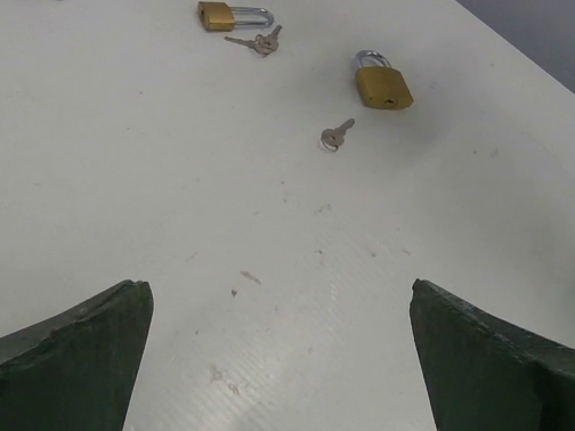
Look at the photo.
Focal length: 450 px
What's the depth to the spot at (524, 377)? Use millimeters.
78
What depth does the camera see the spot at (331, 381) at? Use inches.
10.8
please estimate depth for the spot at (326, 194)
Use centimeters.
35.5
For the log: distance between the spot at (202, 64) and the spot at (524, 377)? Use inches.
14.5
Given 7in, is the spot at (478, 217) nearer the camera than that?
No.
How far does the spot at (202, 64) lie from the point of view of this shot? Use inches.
15.3
